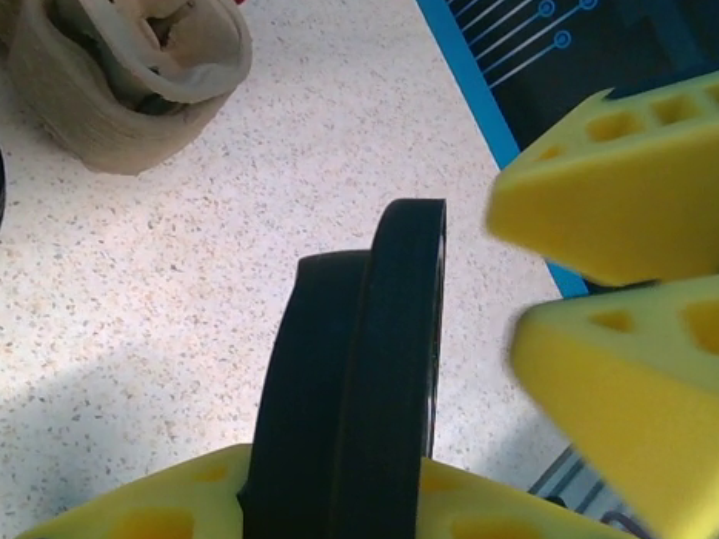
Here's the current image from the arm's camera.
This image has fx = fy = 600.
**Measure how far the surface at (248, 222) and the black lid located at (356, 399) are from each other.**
0.382 m

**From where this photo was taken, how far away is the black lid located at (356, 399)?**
0.063 m

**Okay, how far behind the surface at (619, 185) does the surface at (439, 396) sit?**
0.373 m

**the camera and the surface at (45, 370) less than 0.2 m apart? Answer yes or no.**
no

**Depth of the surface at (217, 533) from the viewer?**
0.066 m

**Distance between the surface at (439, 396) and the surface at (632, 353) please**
0.423 m

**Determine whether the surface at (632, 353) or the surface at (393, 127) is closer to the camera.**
the surface at (632, 353)

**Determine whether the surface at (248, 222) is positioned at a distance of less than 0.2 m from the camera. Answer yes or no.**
no

